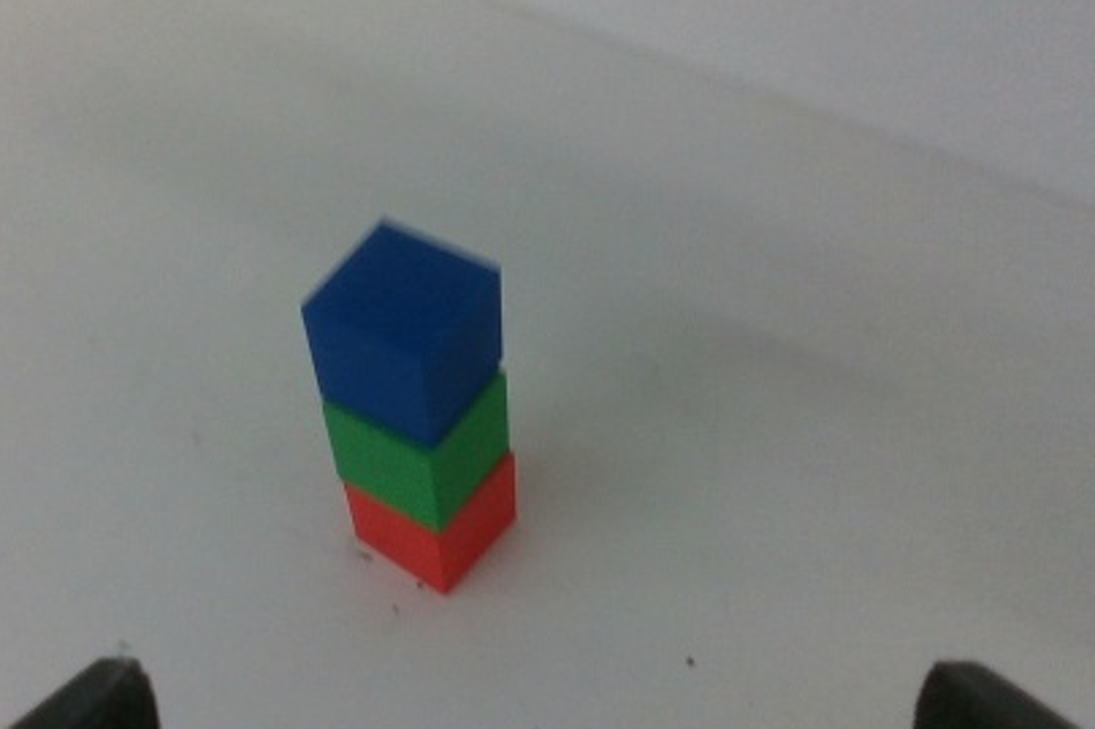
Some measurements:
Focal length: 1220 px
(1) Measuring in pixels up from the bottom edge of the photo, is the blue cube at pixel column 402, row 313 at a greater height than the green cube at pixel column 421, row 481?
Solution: yes
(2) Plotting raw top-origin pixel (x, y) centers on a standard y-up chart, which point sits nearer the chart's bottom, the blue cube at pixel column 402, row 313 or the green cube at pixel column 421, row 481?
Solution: the blue cube
